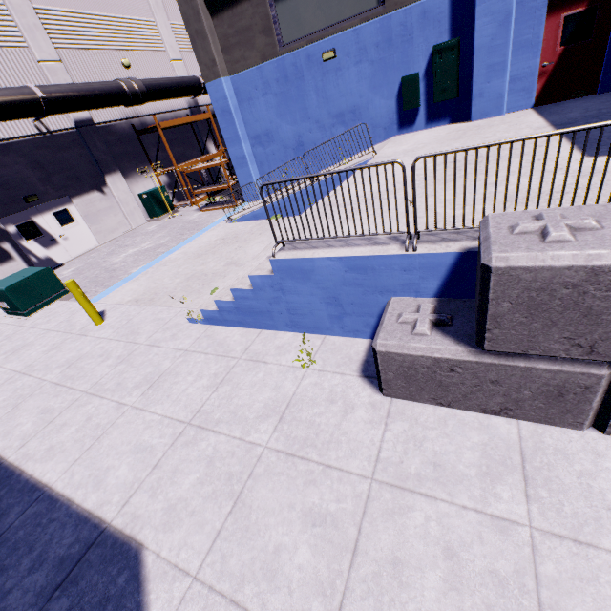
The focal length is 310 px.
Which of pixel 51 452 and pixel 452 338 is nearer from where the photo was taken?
pixel 452 338

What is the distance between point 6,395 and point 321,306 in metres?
6.24

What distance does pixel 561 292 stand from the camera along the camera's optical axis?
2.24 m

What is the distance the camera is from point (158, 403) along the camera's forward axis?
4.59 meters

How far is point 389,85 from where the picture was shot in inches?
426

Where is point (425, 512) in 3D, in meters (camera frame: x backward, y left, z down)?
(-2.63, -1.03, 1.78)

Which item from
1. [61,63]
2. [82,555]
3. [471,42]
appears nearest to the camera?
[82,555]

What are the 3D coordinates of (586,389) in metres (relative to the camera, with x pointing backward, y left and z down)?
(-2.60, -2.39, 0.71)

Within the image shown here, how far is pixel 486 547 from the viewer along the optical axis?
2350mm

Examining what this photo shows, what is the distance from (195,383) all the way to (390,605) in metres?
3.59

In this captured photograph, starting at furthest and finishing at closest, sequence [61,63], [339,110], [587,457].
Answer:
[61,63] > [339,110] > [587,457]

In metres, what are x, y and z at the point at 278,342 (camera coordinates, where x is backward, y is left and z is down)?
(-5.11, 0.46, 0.62)

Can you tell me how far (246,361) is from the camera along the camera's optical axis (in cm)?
490

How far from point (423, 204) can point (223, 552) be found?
5.05 meters

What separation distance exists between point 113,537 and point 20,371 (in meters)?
5.30

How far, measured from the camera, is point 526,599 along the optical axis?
2.08 metres

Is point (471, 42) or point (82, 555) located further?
point (471, 42)

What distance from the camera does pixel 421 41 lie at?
9.84m

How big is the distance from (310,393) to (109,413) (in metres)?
3.16

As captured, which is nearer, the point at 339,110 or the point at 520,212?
the point at 520,212

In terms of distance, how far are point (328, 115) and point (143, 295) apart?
978 centimetres

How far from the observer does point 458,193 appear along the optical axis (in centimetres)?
486

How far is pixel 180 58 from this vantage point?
19312mm
